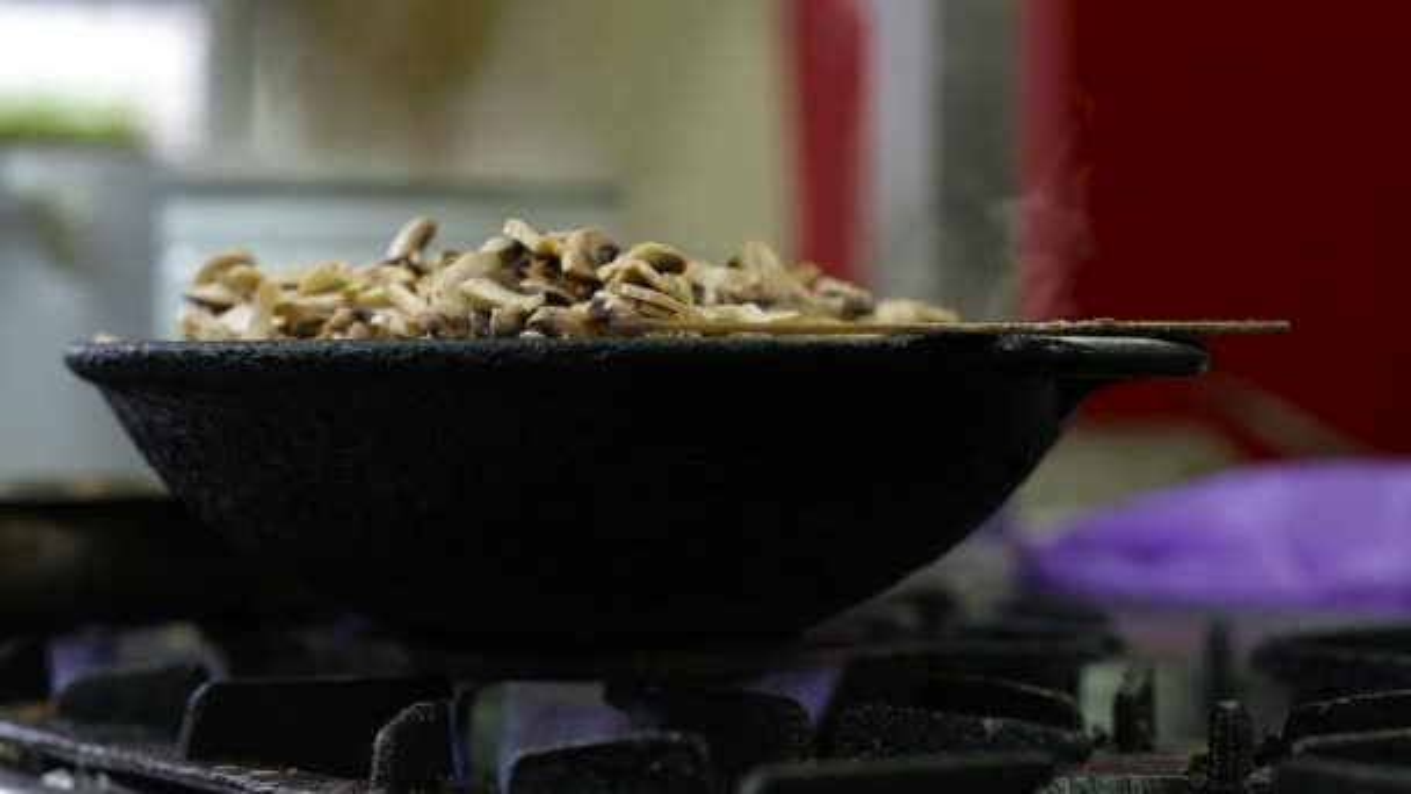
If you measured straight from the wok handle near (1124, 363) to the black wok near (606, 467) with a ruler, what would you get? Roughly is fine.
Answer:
roughly 175 mm
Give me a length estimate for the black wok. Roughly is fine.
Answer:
roughly 343 mm
